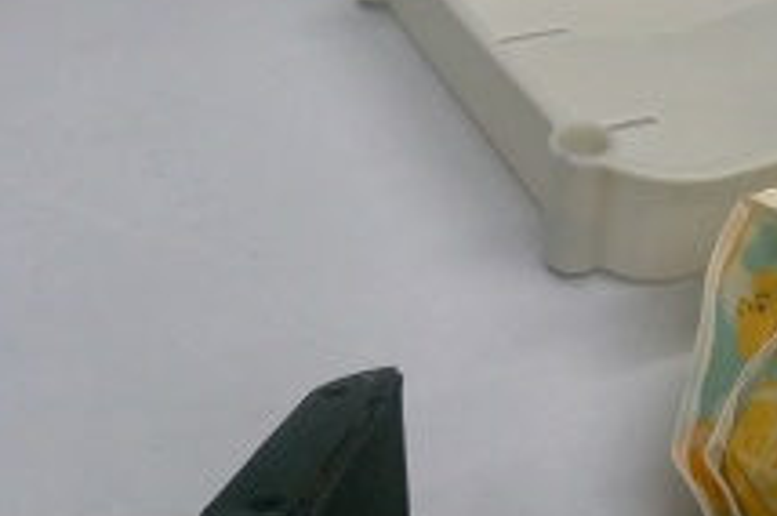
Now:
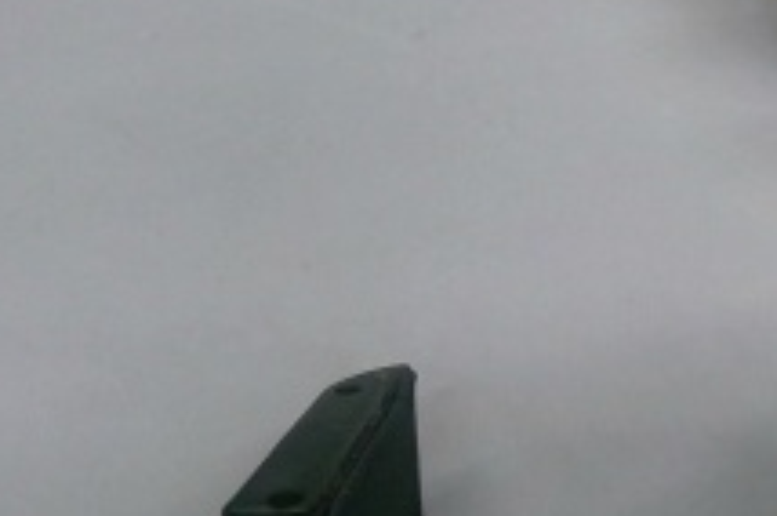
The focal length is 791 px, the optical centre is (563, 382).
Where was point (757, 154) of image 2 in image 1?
[511, 336]
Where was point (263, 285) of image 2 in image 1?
[125, 466]
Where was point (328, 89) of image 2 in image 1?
[180, 304]
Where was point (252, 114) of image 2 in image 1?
[118, 329]
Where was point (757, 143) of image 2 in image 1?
[511, 327]
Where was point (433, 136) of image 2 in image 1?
[263, 338]
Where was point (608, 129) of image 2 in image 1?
[399, 323]
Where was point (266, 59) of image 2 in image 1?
[131, 283]
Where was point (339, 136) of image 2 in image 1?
[188, 342]
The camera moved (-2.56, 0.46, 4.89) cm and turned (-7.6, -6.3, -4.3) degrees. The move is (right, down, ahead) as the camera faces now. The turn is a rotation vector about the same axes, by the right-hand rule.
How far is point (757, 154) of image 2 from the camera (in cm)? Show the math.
In image 1: (511, 336)
Lens distortion: small
Without the rotation = (511, 336) rotated by (7.6, 6.3, 4.3) degrees = (606, 229)
Shift in x = 606 - 757 = -151 px
Pixels from centre = 606 - 563 = 43 px
Depth = (focal length × move right - pixels from centre × move ahead) / shift = (791 × (-2.56) - 43 × 4.89) / (-151) = (-2024.96 - 210.27) / (-151) = -2235.23 / (-151) = 14.8 cm
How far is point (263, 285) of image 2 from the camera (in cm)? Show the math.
In image 1: (125, 466)
Lens distortion: small
Without the rotation = (125, 466) rotated by (7.6, 6.3, 4.3) degrees = (233, 331)
Shift in y = 331 - 285 = 46 px
Pixels from centre = 331 - 382 = -51 px
Depth = (focal length × move down - pixels from centre × move ahead) / shift = (791 × 0.46 - (-51) × 4.89) / 46 = (363.86 - (-249.39)) / 46 = 613.25 / 46 = 13.3 cm
